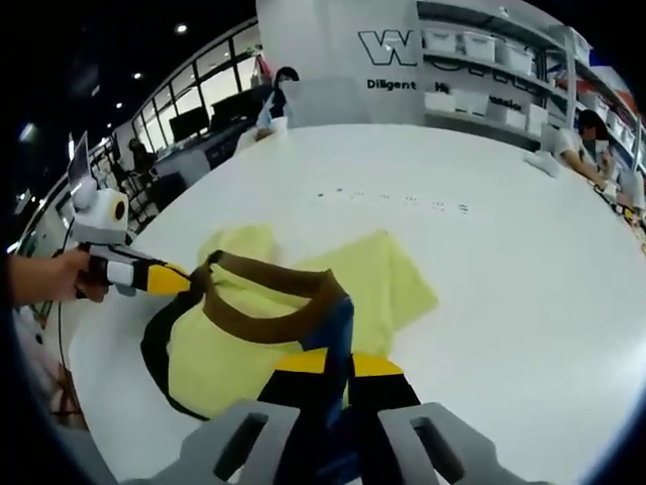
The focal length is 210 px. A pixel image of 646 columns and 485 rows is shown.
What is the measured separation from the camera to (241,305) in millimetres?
154

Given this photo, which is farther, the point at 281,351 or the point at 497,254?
the point at 497,254

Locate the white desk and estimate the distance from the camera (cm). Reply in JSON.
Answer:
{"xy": [485, 263], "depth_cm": 20.1}

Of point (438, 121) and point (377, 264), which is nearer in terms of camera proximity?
point (377, 264)

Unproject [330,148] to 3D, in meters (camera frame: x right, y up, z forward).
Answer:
(-0.010, 0.284, 0.529)

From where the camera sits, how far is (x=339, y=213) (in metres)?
0.298

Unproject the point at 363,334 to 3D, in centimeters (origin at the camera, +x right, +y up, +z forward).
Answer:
(2.4, -6.7, 16.5)

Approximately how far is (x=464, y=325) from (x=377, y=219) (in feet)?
0.569

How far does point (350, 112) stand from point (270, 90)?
1.468m

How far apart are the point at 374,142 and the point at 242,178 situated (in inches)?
14.34

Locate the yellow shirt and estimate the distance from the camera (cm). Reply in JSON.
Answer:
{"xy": [298, 302], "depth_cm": 14.5}

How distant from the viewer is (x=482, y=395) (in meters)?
0.110

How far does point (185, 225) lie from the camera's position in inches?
14.09

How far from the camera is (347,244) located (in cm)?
24.5

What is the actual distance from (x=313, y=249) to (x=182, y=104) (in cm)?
515.5

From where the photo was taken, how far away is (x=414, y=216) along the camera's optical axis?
27.4cm

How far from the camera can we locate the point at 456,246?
22.6 centimetres

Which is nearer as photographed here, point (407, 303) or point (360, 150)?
point (407, 303)

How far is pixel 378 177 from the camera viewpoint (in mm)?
369
